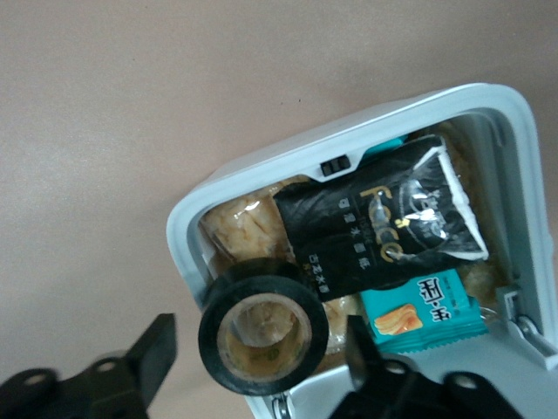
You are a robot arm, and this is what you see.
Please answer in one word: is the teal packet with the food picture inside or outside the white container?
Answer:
Inside
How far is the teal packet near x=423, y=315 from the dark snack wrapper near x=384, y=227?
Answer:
They're about 58 mm apart.
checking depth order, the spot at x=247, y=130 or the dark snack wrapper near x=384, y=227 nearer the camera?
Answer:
The dark snack wrapper near x=384, y=227 is the nearer one.
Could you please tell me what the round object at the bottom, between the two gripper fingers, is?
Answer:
a roll of black tape
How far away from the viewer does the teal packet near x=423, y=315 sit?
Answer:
About 164 mm from the camera.
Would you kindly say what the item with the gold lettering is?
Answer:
It is a black snack packet.
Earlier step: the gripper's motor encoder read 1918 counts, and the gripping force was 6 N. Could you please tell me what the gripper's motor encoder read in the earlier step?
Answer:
1918 counts
